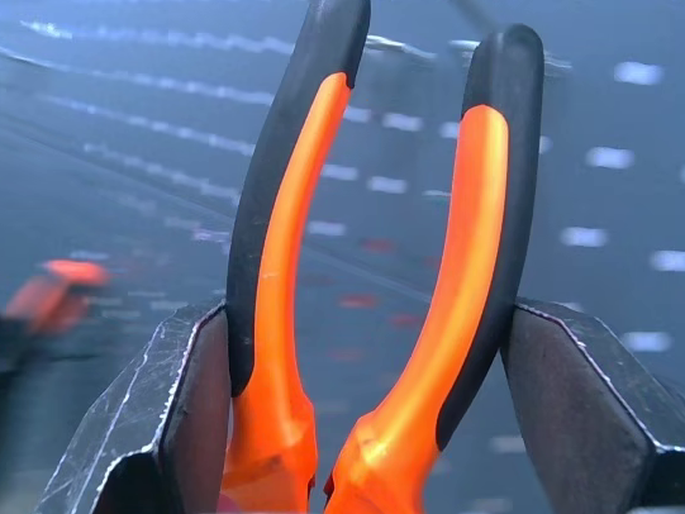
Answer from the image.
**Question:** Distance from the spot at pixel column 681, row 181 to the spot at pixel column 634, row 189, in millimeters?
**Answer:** 11 millimeters

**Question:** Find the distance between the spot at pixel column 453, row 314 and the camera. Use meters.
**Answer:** 0.087 meters

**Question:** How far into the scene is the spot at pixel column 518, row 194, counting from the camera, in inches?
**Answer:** 3.4 inches

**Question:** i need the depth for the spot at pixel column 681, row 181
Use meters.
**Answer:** 0.139 meters

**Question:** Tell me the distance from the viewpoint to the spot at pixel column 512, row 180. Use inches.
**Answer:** 3.4 inches

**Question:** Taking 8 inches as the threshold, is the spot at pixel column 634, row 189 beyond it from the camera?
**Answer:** no

